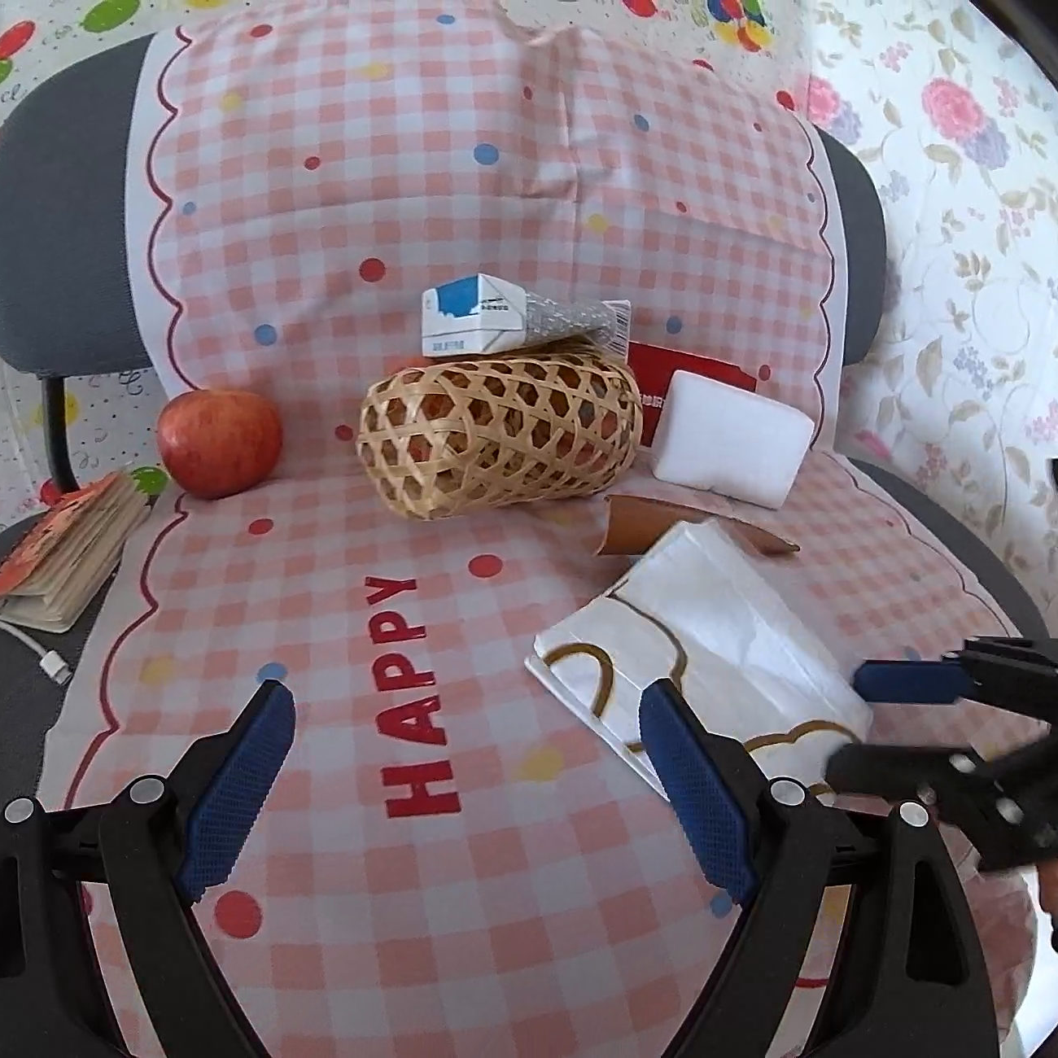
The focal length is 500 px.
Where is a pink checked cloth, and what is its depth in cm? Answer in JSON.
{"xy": [456, 876], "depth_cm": 12.0}
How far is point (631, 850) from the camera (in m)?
0.122
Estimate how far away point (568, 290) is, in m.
0.295
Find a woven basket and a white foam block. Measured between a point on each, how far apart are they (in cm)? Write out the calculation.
Woven basket: at (547, 424), depth ≈ 21.4 cm
White foam block: at (723, 439), depth ≈ 27.6 cm
Gap in the image plane ≈ 12.5 cm
Depth gap = 27.6 - 21.4 = 6.2 cm
Total distance = √(gap in the image plane² + depth gap²) = √(12.5² + 6.2²) = 14.0 cm
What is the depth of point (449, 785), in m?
0.143
